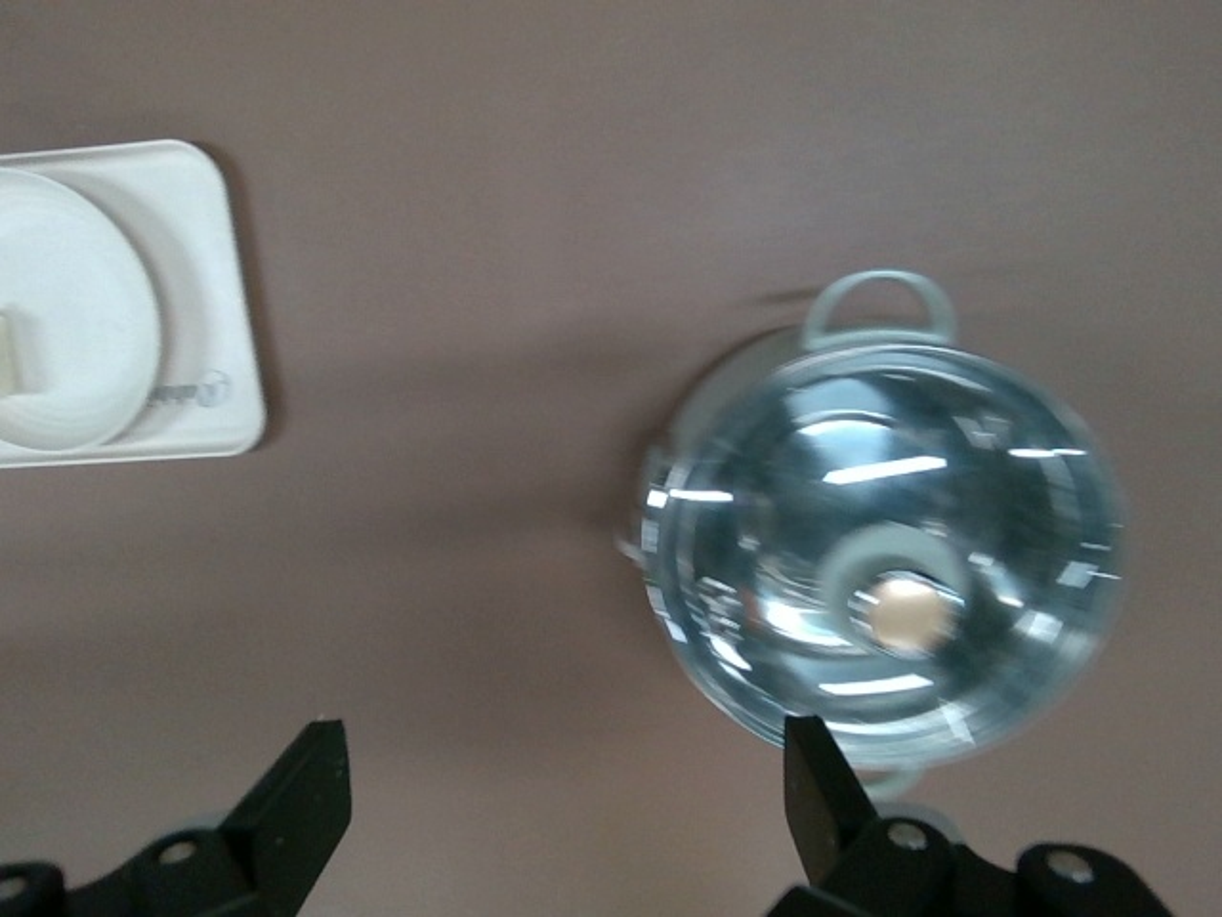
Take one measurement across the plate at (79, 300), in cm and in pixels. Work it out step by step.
True size ≈ 18.7 cm
Edges: (80, 195), (80, 447)
Apparent size = 447 − 195 = 252 px
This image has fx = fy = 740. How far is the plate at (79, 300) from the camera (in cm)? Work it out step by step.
Distance = focal length × true size ÷ apparent size = 740 × 18.7 ÷ 252 = 54.9 cm
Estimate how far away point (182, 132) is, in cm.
50.4
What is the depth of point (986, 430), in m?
0.392
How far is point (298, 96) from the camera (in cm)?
49.1
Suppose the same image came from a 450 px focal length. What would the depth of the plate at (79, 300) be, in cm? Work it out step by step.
Distance = focal length × true size ÷ apparent size = 450 × 18.7 ÷ 252 = 33.4 cm
